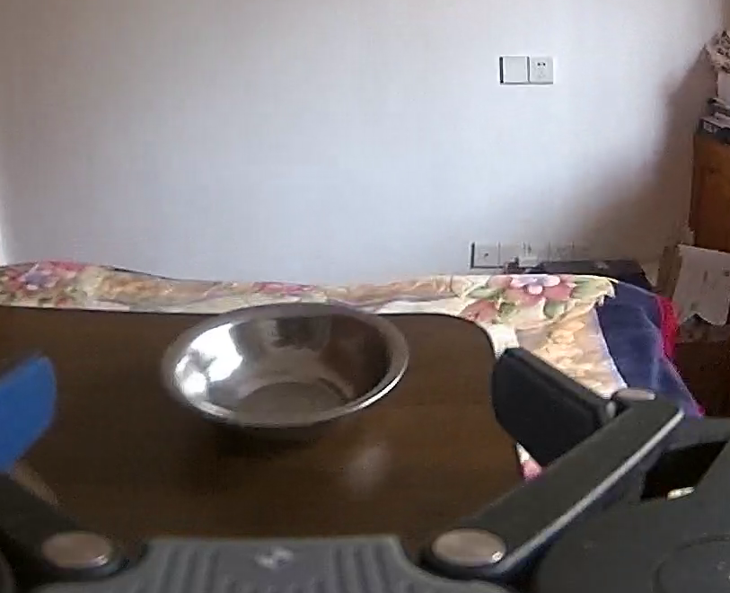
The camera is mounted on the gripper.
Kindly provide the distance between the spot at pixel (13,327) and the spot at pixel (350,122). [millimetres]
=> roughly 1669 mm
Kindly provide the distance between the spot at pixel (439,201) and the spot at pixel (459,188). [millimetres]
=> roughly 76 mm
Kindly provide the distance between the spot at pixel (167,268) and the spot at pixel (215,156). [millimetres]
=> roughly 449 mm
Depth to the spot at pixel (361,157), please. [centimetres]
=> It's about 203.5 cm away.
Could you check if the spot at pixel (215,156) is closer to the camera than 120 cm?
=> nope
